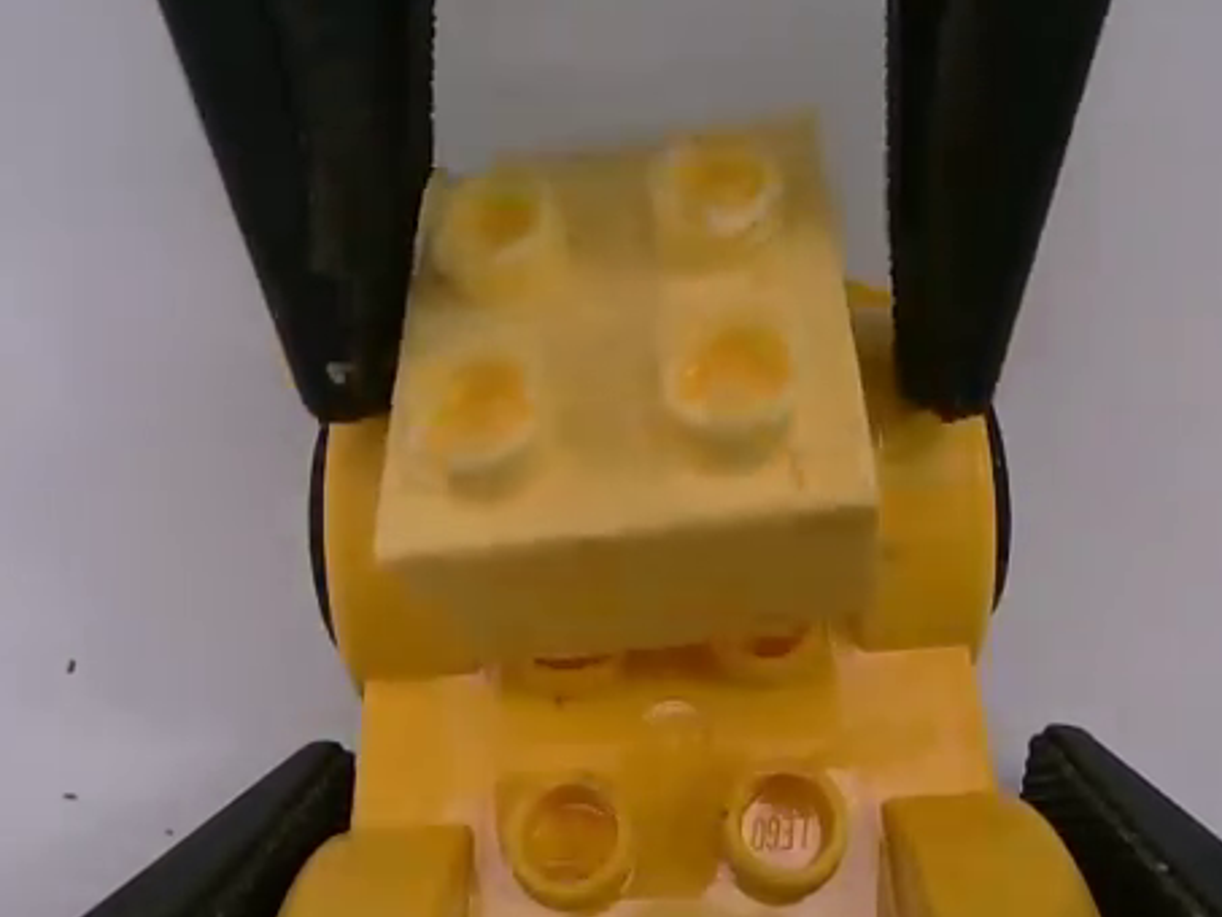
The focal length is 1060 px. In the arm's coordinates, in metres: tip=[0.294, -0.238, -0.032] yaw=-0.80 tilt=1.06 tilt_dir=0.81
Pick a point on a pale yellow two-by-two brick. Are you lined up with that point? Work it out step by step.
Pale yellow two-by-two brick: at (624, 392)
Where the gripper would land if it went straight down: (692, 796)
Gap right in the image ≈ -0.002 m
Gap up in the image ≈ 0.017 m
Image right, in the arm's axes = (cos(yaw), sin(yaw)) = (cos(-0.80), sin(-0.80)) = (0.697, -0.717)
Image up, in the arm's axes = (-sin(yaw), cos(yaw)) = (0.717, 0.697)
Move = gap right × image right + gap up × image up = -0.002 × (0.697, -0.717) + 0.017 × (0.717, 0.697) = (0.011, 0.013) m
New position = tip + move = (0.294, -0.238) + (0.011, 0.013) = (0.305, -0.225) m
Distance to move = √(0.011² + 0.013²) = 0.017 m
Lined up (within 0.02 m)? 0.017 < 0.02, so yes
